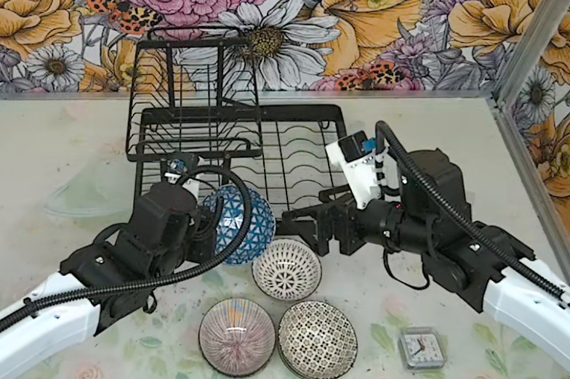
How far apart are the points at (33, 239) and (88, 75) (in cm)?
40.9
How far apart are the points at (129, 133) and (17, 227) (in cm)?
33.4
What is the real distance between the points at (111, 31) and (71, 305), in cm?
74.0
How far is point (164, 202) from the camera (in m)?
0.601
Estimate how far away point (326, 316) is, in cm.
85.1
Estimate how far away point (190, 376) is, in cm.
85.2
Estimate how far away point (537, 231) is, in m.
1.031
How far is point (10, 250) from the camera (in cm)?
100.2
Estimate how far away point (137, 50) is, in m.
0.981
